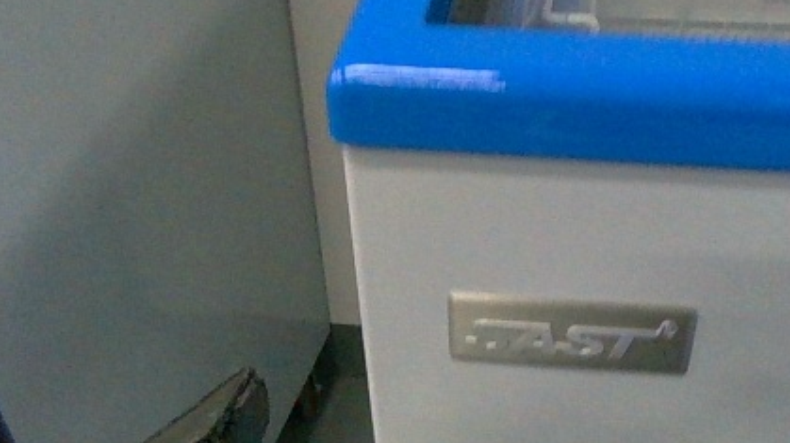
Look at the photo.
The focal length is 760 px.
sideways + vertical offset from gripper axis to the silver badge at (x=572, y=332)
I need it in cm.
It's 1.5 centimetres right and 7.1 centimetres down.
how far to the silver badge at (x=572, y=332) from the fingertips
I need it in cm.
Close to 13.3 centimetres.
